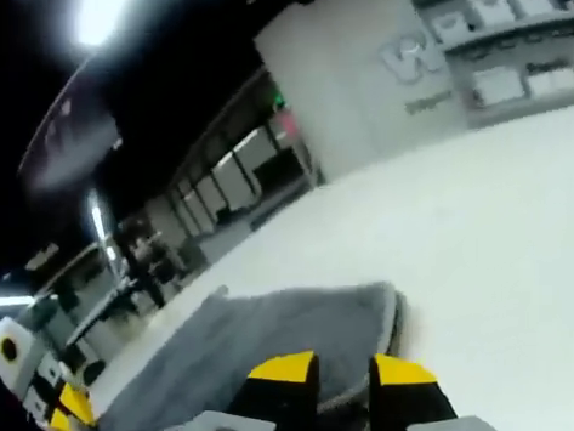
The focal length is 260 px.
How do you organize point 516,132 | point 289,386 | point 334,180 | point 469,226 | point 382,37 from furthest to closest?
point 334,180, point 382,37, point 516,132, point 469,226, point 289,386

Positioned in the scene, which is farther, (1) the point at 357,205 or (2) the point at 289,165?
(2) the point at 289,165

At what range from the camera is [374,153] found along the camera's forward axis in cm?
243.5

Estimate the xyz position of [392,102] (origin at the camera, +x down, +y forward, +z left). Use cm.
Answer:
(-112.8, 218.3, -97.1)

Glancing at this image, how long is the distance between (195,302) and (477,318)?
1.723ft

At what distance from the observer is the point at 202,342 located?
28.0 centimetres

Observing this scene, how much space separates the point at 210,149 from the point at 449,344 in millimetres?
4994

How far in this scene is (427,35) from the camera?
1268 millimetres

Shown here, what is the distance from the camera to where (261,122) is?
389.6cm

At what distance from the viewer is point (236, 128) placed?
418.6 cm

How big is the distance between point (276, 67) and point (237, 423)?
10.029 ft

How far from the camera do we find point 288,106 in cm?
270.3

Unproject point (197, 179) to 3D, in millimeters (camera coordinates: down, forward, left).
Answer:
(-777, 5152, 1901)

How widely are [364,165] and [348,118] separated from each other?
0.520 metres

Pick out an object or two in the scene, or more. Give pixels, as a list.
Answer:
- towel [283,318]

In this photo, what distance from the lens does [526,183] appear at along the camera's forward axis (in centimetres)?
20.4

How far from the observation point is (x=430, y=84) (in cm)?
190.6

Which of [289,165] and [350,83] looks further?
[289,165]
